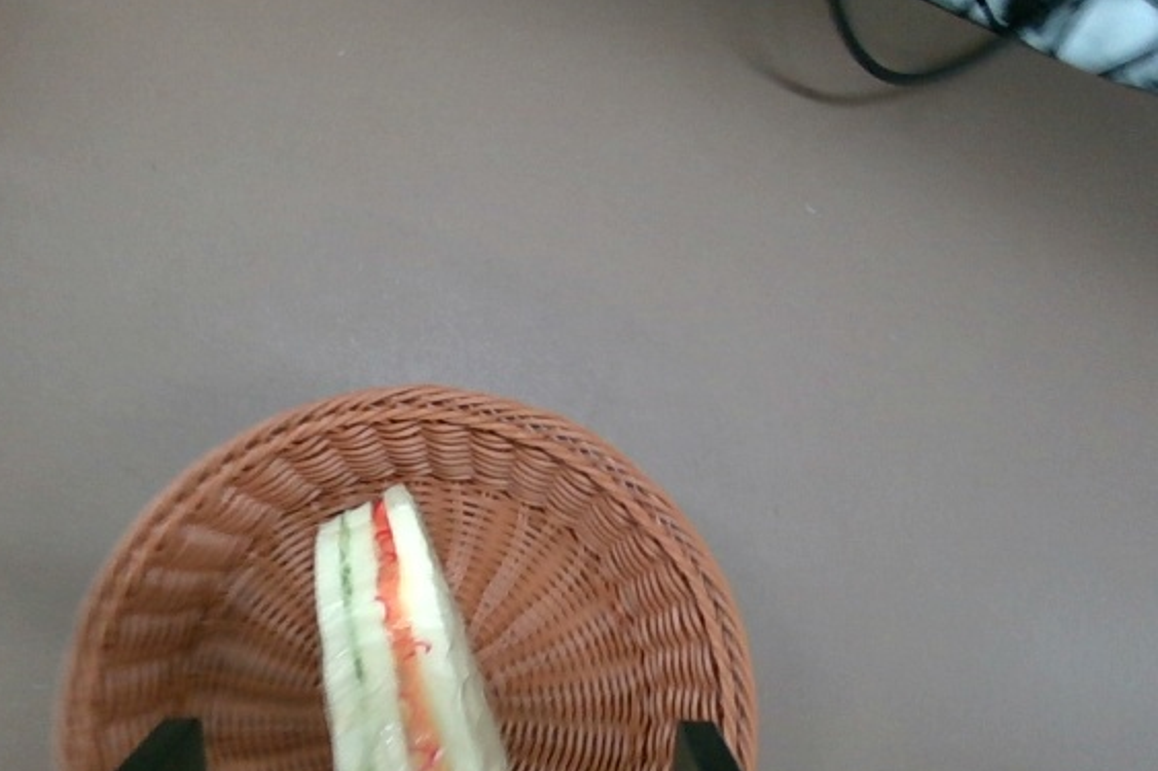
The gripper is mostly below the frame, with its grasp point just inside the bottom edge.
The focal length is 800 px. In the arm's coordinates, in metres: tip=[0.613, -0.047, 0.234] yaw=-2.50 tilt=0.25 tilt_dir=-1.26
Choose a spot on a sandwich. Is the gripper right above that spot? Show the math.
Sandwich: pixel (402, 677)
Spot straight below the gripper: (442, 643)
Error right in the picture ≈ -0.016 m
Error up in the picture ≈ -0.011 m
Picture right, in the arm's axes = (cos(yaw), sin(yaw)) = (cos(-2.50), sin(-2.50)) = (-0.801, -0.598)
Picture up, in the arm's axes = (-sin(yaw), cos(yaw)) = (0.598, -0.801)
Move = error right · picture right + error up · picture up = -0.016 · (-0.801, -0.598) + (-0.011) · (0.598, -0.801) = (0.006, 0.018) m
Target = tip + move = (0.613, -0.047) + (0.006, 0.018) = (0.619, -0.029) m
Length of the move = √(0.006² + 0.018²) = 0.019 m
Lined up (within 0.02 m)? 0.019 < 0.02, so yes
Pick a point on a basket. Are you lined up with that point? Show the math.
Basket: pixel (624, 572)
Spot straight below the gripper: (442, 643)
Error right in the picture ≈ 0.086 m
Error up in the picture ≈ 0.021 m
Picture right, in the arm's axes = (cos(yaw), sin(yaw)) = (cos(-2.50), sin(-2.50)) = (-0.801, -0.598)
Picture up, in the arm's axes = (-sin(yaw), cos(yaw)) = (0.598, -0.801)
Move = error right · picture right + error up · picture up = 0.086 · (-0.801, -0.598) + 0.021 · (0.598, -0.801) = (-0.056, -0.068) m
Target = tip + move = (0.613, -0.047) + (-0.056, -0.068) = (0.557, -0.115) m
Length of the move = √((-0.056)² + (-0.068)²) = 0.088 m
Lined up (within 0.02 m)? 0.088 ≥ 0.02, so no
